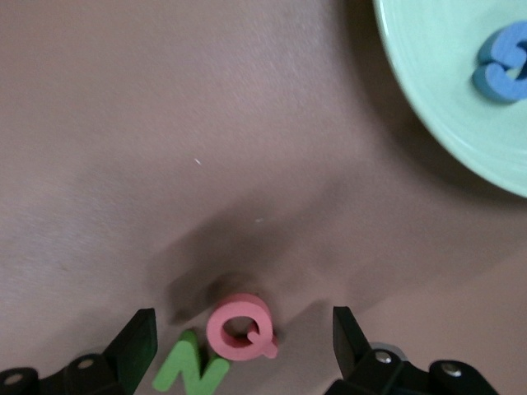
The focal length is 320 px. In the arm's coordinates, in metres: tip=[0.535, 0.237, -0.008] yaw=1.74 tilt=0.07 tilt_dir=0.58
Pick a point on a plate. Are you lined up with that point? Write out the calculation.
Plate: at (432, 39)
Going straight down, the gripper lands at: (244, 314)
Error right in the image ≈ 0.085 m
Error up in the image ≈ 0.131 m
Image right, in the arm's axes = (cos(yaw), sin(yaw)) = (cos(1.74), sin(1.74)) = (-0.168, 0.986)
Image up, in the arm's axes = (-sin(yaw), cos(yaw)) = (-0.986, -0.168)
Move = error right · image right + error up · image up = 0.085 · (-0.168, 0.986) + 0.131 · (-0.986, -0.168) = (-0.143, 0.062) m
Target = tip + move = (0.535, 0.237) + (-0.143, 0.062) = (0.392, 0.299) m
Length of the move = √((-0.143)² + 0.062²) = 0.156 m
Lined up (within 0.02 m)? 0.156 ≥ 0.02, so no
